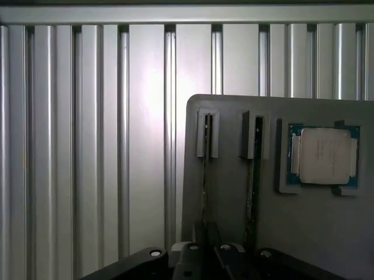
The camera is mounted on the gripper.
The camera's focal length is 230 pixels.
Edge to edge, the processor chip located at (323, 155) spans 2.1 inches.
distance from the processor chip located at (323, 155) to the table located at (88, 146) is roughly 7.4 inches
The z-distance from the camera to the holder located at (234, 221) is 7.3 inches.
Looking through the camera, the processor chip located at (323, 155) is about 6.7 inches away.
